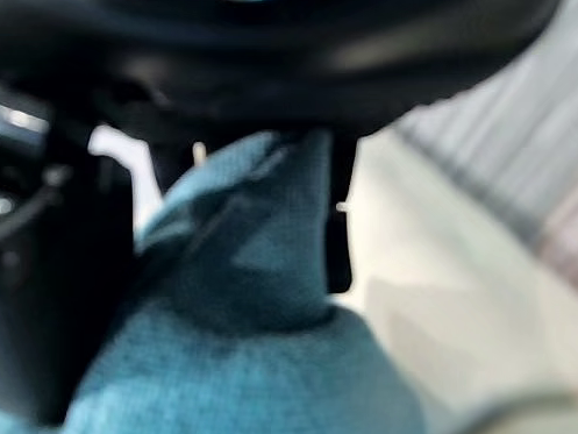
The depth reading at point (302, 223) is 79 millimeters.
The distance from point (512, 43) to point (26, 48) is 81 millimeters.
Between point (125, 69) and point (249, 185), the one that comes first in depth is point (125, 69).
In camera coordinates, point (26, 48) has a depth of 52 millimeters.
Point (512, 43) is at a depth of 64 millimeters.
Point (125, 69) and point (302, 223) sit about 46 millimeters from each other.
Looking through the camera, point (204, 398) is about 68 millimeters away.
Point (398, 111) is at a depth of 78 millimeters.
